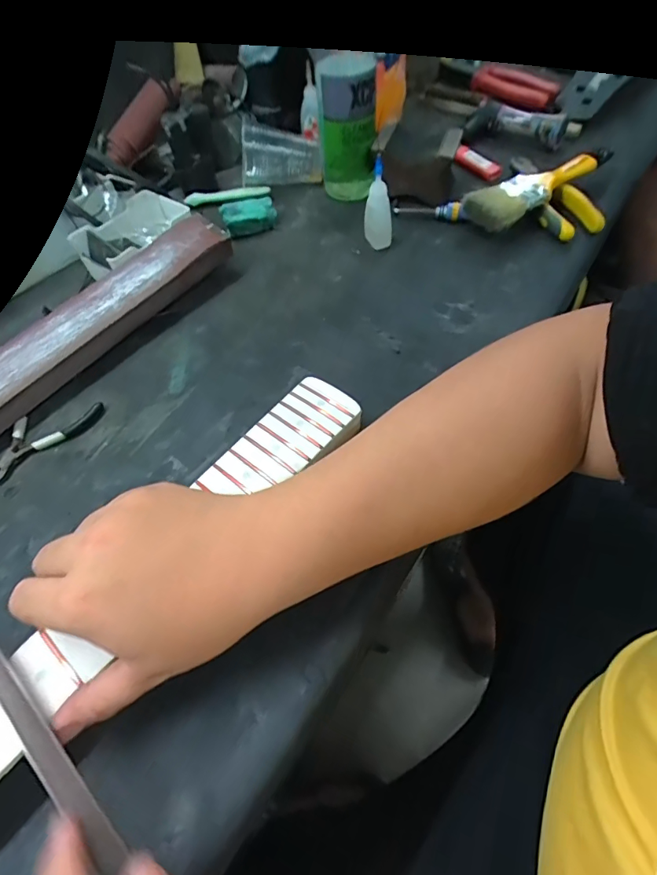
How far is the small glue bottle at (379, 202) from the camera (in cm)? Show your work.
Endpoints: (377, 154), (382, 250)
True size ≈ 10.0 cm
Apparent size = √((382 − 377)² + (250 − 154)²) = 96 px
Focal length ≈ 440 px
Distance from the camera = focal length × true size / apparent size = 440 × 10.0 / 96 = 45.8 cm
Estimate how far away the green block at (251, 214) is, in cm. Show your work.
Endpoints: (222, 222), (276, 211)
True size ≈ 6.4 cm
Apparent size = √((276 − 222)² + (222 − 211)²) = 55 px
Distance from the camera = focal length × true size / apparent size = 440 × 6.4 / 55 = 51.2 cm
